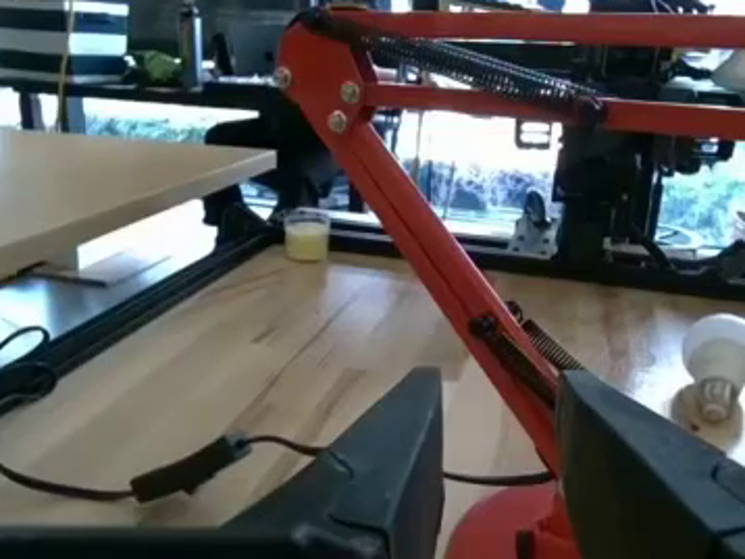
Operator: is the lightbulb at (723, 345) left of the jaws
Format: JSON
Robot: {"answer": false}
Operator: how far ahead along the gripper direction is the lightbulb at (723, 345)
(Unit: centimetres) Format: JSON
Robot: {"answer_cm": 34.0}
